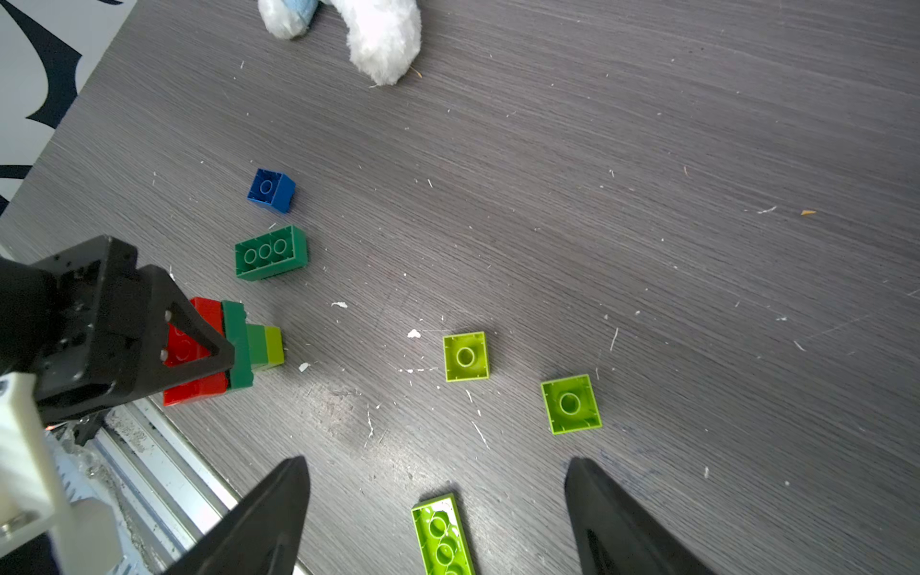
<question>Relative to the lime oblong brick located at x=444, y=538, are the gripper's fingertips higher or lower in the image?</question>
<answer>Higher.</answer>
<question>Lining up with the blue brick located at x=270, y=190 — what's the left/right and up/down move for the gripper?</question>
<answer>Left by 16.9 centimetres; up by 2.9 centimetres.</answer>
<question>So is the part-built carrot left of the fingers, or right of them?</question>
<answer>Left.</answer>
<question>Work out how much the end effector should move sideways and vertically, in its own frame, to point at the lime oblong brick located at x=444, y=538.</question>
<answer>Left by 0.1 centimetres; down by 16.3 centimetres.</answer>
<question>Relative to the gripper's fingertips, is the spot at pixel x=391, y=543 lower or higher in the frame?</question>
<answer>Lower.</answer>
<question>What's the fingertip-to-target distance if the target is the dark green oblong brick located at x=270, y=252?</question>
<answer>26.9 centimetres.</answer>
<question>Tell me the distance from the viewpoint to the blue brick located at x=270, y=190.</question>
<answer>31.0 centimetres.</answer>
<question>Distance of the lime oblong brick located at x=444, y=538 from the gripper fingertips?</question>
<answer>17.8 centimetres.</answer>
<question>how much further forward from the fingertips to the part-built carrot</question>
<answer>13.7 centimetres.</answer>
